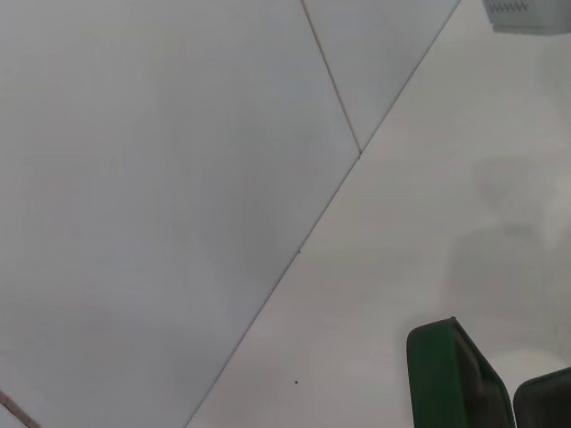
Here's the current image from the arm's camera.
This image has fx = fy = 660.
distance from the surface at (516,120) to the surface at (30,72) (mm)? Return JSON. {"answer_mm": 429}
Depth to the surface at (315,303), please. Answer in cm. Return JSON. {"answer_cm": 53.5}
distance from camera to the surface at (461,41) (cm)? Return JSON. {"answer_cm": 75.7}
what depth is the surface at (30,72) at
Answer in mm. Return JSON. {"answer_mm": 367}
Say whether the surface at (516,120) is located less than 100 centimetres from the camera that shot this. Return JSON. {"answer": true}
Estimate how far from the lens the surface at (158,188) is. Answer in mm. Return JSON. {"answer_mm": 449}
